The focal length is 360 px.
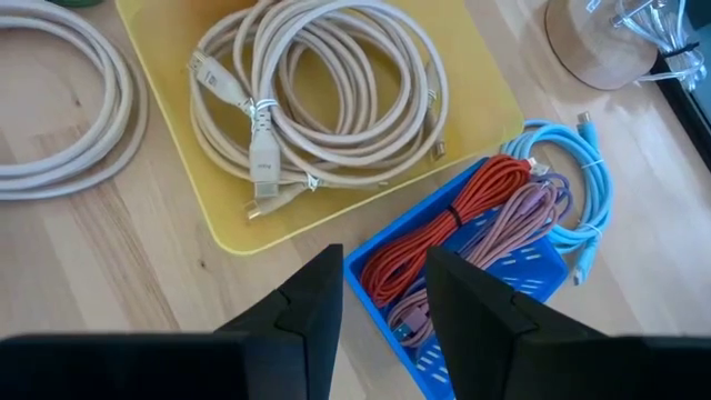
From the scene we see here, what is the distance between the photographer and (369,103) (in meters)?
0.284

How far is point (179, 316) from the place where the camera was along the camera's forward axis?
245 mm

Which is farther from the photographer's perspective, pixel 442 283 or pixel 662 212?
pixel 662 212

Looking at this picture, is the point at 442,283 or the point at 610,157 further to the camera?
the point at 610,157

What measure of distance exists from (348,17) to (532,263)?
0.246 metres

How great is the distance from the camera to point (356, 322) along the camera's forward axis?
28.0cm

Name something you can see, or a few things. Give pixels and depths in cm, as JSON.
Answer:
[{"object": "blue basket", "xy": [522, 277], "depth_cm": 30.2}]

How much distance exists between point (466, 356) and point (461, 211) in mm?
202

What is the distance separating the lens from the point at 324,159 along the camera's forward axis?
25.1 centimetres

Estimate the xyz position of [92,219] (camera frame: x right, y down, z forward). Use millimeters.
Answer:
(-177, 14, 243)

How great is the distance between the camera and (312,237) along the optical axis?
0.286 meters

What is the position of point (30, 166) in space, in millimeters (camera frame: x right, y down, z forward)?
(-202, -21, 223)

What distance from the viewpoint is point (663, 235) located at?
16.20 inches

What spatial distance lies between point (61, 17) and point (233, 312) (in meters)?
0.241

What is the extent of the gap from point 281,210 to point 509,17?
0.352m

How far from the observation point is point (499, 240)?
0.870ft

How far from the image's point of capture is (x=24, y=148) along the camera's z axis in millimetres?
240

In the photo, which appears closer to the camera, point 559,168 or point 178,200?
point 178,200
